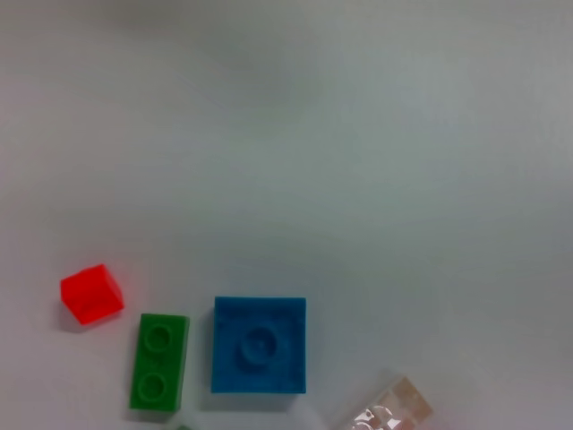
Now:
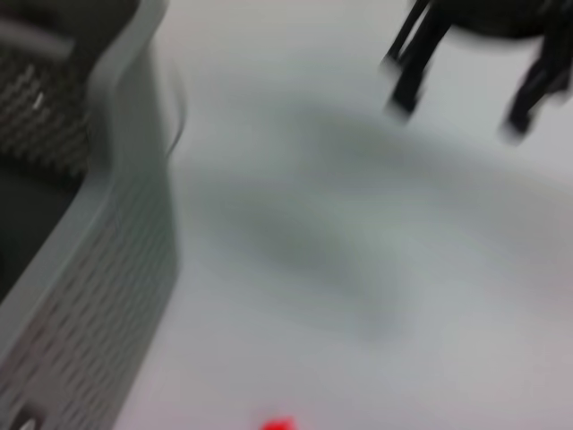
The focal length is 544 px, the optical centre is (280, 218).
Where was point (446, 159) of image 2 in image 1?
out of view
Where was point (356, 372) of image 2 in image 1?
[199, 184]
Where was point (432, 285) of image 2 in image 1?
[305, 30]
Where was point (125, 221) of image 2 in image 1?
out of view
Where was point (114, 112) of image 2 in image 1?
out of view
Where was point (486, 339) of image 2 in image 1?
[386, 99]
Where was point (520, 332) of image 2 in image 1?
[436, 79]
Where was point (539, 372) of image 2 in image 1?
[463, 132]
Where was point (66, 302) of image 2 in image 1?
out of view
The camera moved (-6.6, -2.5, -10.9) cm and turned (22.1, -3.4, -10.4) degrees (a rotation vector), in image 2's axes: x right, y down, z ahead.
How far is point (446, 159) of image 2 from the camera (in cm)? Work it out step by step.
In image 1: out of view, so can't triangulate
Estimated depth ≈ 40.0 cm
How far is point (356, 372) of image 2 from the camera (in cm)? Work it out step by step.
In image 1: (199, 184)
Lens distortion: small
Without the rotation = (199, 184) rotated by (-22.1, 3.4, 10.4) degrees = (217, 386)
Parallax in x = 217 - 356 = -139 px
Pixels from centre = 217 - 280 = -63 px
Depth = (focal length · move right - pixels from centre · move ahead) / parallax = (544 · (-6.6) - (-63) · (-10.9)) / (-139) = (-3590.4 - 686.7) / (-139) = -4277.1 / (-139) = 30.8 cm
